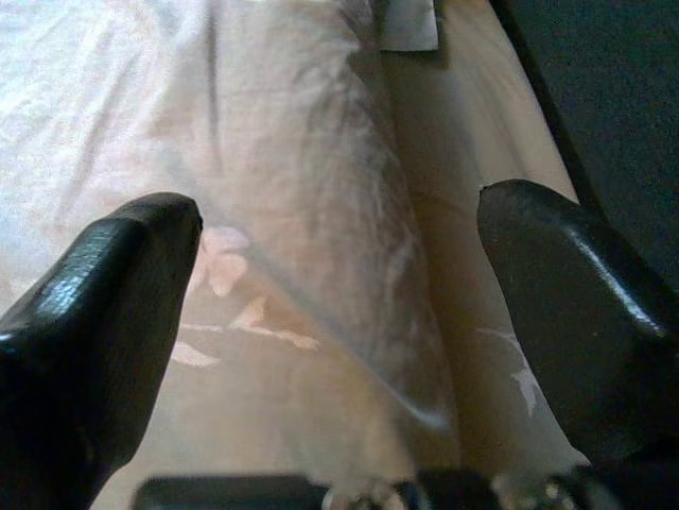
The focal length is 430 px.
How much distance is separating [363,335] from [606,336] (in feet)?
0.355

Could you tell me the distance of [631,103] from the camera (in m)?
0.279

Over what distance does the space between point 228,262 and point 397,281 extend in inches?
2.93

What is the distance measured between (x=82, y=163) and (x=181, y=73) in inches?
3.15

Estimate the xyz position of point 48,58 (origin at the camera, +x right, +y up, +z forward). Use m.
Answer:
(-0.203, 0.134, 0.294)

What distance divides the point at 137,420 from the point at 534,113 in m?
0.426

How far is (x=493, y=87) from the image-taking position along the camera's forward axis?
42.6cm

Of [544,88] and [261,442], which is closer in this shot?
[261,442]

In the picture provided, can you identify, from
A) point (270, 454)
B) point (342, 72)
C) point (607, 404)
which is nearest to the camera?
point (607, 404)

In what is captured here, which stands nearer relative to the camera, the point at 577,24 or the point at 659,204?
the point at 659,204

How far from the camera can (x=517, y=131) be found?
39.6cm

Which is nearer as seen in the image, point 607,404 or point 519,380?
point 607,404

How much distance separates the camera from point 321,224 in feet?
0.625

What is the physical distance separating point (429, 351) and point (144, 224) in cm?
14.8

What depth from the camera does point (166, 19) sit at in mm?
296

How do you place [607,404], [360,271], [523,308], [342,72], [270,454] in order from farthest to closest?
[342,72]
[360,271]
[270,454]
[523,308]
[607,404]

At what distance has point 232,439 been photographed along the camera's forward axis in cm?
13.9

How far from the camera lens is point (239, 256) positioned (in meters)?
0.178

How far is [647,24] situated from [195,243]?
310mm

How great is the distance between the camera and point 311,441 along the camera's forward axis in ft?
0.450

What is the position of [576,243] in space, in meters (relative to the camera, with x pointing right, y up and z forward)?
(0.038, 0.001, 0.068)

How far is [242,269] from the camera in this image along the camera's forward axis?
17.5 centimetres

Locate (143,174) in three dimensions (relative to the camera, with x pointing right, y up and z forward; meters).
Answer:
(-0.099, 0.039, 0.214)
